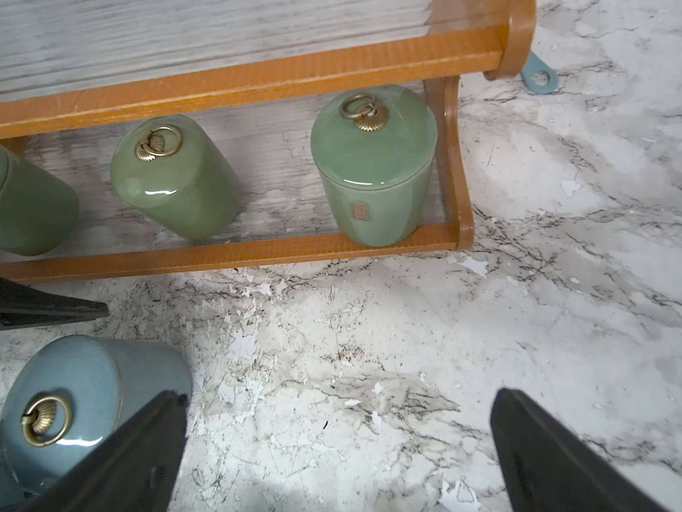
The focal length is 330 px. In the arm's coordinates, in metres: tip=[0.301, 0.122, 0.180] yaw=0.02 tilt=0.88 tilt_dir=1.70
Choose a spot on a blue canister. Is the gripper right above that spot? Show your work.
Blue canister: at (89, 381)
Where the gripper would land: (360, 391)
Gap right in the image ≈ -0.154 m
Gap up in the image ≈ 0.005 m
Image right, in the arm's axes = (cos(yaw), sin(yaw)) = (cos(0.02), sin(0.02)) = (1.000, 0.020)
Image up, in the arm's axes = (-sin(yaw), cos(yaw)) = (-0.020, 1.000)
Move = gap right × image right + gap up × image up = -0.154 × (1.000, 0.020) + 0.005 × (-0.020, 1.000) = (-0.154, 0.002) m
Goal = tip + move = (0.301, 0.122) + (-0.154, 0.002) = (0.147, 0.124) m
Distance to move = √((-0.154)² + 0.002²) = 0.154 m
Lined up (within 0.02 m)? 0.154 ≥ 0.02, so no
